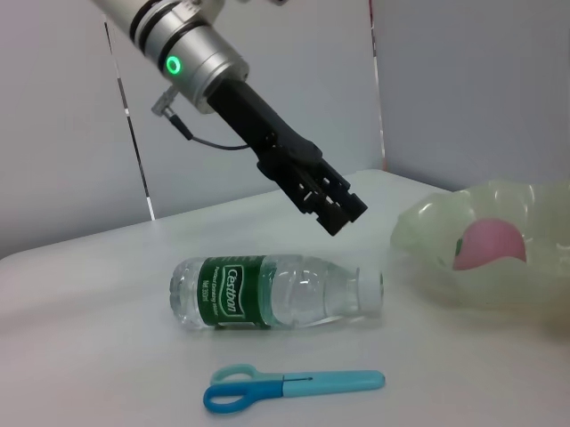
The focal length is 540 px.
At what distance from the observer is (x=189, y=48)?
0.43 m

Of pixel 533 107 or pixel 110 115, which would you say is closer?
pixel 533 107

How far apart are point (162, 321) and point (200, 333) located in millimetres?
53

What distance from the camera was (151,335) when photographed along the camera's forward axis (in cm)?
48.3

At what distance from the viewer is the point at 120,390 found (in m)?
0.41

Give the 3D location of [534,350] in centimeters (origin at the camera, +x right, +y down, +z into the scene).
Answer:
(17.1, 9.5, 38.3)

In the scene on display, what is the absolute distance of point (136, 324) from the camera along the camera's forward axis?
1.668 feet

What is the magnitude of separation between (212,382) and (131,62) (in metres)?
0.54

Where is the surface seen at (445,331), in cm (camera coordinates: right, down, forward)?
(12.0, 9.1, 42.1)

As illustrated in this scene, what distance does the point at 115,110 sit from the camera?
2.594ft

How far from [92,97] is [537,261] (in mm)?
616

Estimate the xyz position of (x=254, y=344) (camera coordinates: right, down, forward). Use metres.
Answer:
(-0.030, 0.107, 0.443)

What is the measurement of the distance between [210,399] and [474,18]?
529mm

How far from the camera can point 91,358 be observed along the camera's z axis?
460 millimetres

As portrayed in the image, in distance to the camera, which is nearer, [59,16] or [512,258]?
[512,258]

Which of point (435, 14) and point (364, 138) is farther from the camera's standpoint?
point (364, 138)

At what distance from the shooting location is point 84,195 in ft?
2.65

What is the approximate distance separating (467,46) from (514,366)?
44.0 centimetres

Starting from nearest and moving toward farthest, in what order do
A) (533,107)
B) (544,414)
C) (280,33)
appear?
(544,414) → (533,107) → (280,33)

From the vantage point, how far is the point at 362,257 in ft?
1.91

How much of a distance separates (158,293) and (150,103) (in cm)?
34.7

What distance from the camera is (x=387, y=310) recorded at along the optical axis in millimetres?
465

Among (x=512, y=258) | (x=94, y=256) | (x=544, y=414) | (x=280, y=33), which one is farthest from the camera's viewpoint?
(x=280, y=33)
